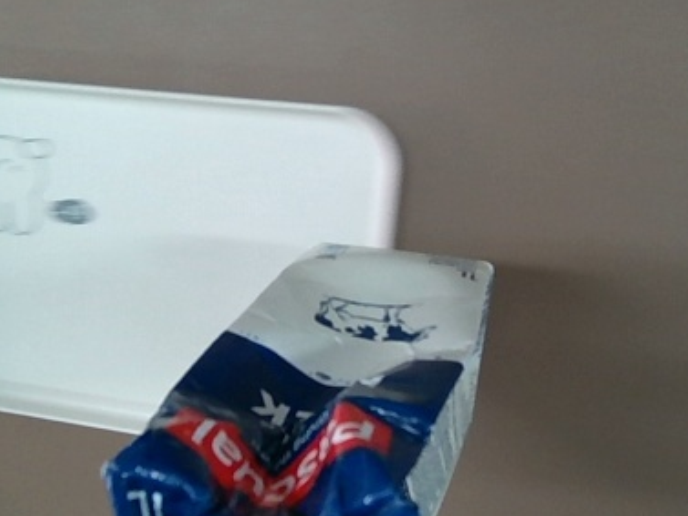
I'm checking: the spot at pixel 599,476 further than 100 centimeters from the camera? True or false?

false

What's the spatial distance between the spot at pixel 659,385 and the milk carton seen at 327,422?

32.6 centimeters

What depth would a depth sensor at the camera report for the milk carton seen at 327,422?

14.7 centimeters

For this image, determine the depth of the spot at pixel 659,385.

41.0 centimeters

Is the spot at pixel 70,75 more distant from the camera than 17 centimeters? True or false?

true

